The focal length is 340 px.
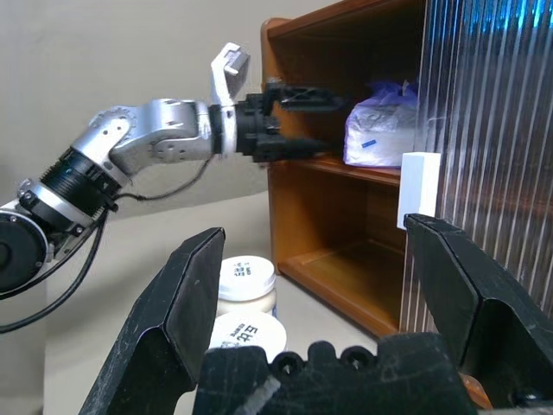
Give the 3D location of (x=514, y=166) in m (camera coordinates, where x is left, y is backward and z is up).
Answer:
(-0.142, -0.197, 0.024)

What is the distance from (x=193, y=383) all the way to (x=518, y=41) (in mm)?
232

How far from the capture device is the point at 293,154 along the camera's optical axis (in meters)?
0.34

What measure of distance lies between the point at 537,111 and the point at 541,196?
48 mm

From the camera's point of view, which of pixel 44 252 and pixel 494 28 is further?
pixel 44 252

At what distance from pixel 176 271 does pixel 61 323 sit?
342 mm

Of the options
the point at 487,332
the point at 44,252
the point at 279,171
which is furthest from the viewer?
the point at 279,171

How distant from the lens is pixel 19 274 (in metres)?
0.26

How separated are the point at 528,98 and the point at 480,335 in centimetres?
17.8

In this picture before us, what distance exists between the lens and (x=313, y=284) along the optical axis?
391 millimetres

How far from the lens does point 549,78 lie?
18.0 centimetres

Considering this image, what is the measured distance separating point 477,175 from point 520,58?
0.07 metres

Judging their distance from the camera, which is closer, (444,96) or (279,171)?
(444,96)

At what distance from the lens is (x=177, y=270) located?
8.1 cm

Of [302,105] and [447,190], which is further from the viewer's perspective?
[302,105]

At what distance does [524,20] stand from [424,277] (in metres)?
0.18

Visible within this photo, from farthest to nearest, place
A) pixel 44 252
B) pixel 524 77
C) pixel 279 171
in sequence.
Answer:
pixel 279 171 > pixel 44 252 > pixel 524 77

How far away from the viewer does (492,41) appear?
197 mm

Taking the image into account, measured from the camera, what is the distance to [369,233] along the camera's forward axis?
515mm

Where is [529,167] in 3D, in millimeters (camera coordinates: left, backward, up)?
(-146, -191, 23)

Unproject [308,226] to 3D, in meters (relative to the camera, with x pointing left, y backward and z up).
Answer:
(-0.047, -0.456, -0.025)

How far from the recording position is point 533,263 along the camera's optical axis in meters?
0.19

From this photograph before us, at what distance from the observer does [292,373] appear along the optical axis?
61mm
